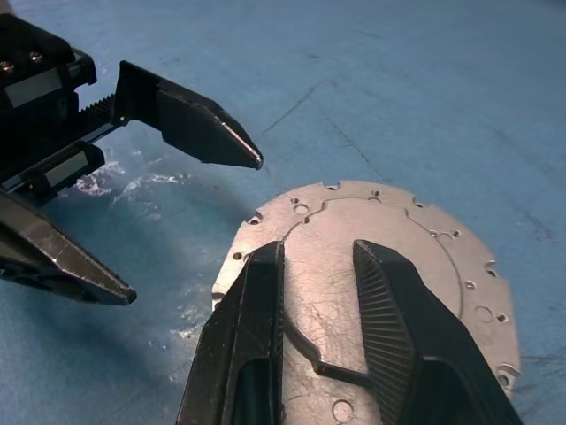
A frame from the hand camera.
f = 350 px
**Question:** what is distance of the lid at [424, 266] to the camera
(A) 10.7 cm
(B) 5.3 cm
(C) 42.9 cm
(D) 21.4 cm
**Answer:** (A)

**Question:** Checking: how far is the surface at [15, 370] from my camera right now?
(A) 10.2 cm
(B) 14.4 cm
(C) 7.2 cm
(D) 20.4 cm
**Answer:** (B)

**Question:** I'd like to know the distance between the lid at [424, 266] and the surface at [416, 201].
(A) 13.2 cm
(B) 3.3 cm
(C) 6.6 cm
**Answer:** (B)

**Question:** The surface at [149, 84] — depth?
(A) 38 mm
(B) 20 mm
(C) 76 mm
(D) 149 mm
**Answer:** (D)

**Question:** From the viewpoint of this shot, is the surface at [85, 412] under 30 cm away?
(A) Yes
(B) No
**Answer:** (A)

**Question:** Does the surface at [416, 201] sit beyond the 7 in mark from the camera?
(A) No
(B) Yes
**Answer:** (A)

